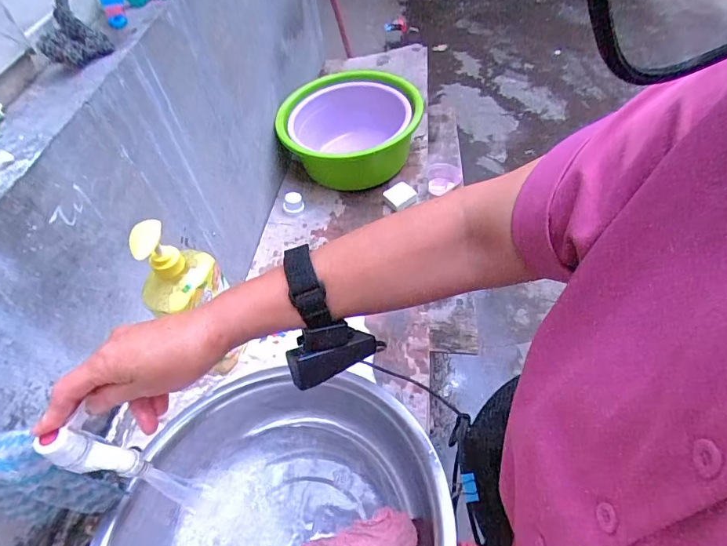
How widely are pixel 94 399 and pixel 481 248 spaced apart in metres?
0.33

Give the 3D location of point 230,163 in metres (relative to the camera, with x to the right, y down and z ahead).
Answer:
(-0.304, -0.250, 1.014)

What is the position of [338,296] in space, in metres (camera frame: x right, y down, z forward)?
(-0.019, 0.018, 0.347)

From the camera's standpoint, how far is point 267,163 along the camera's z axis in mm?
1222

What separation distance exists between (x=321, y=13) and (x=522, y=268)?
5.551ft

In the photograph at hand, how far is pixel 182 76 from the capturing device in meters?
0.81

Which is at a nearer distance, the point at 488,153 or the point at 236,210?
the point at 236,210

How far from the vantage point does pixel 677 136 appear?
0.720ft

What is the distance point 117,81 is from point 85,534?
0.59 metres

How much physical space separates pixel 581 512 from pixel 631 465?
0.05 m

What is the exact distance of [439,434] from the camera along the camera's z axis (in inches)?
53.53

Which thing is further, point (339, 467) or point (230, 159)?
point (230, 159)

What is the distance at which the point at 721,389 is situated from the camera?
0.584 ft

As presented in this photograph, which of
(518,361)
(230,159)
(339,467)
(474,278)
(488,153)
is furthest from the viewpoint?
(488,153)

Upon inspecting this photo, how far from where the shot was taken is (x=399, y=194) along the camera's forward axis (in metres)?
1.26

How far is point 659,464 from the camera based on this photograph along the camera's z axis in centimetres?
20.3

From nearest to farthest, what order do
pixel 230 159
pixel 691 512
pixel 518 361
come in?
pixel 691 512
pixel 230 159
pixel 518 361

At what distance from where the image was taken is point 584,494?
251 millimetres

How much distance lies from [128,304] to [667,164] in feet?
2.18

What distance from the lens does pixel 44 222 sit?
0.51m

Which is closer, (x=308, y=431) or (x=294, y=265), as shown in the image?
(x=294, y=265)

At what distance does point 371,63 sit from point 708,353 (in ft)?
6.04

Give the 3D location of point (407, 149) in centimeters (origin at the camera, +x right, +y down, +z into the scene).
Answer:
(12.6, -35.3, 125.7)
